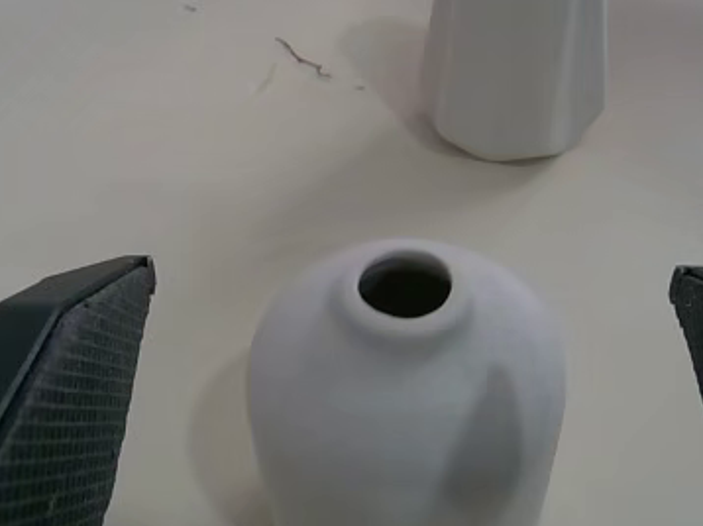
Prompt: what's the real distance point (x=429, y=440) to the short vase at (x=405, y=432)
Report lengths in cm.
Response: 0.4

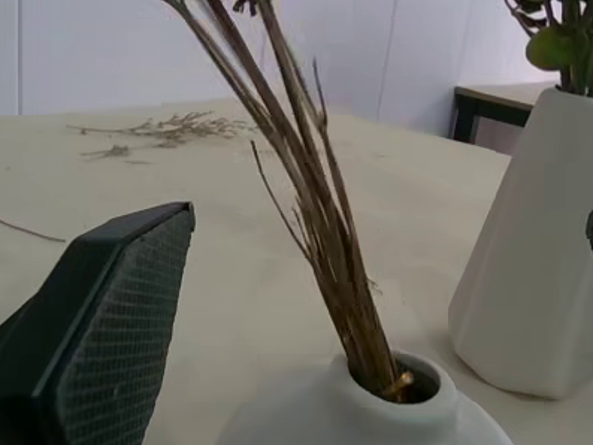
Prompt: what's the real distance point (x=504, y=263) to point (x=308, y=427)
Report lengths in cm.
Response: 18.3

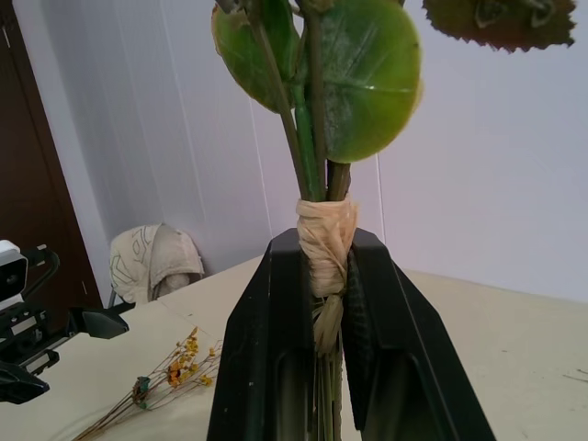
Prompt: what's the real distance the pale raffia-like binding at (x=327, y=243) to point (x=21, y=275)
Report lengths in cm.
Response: 30.4

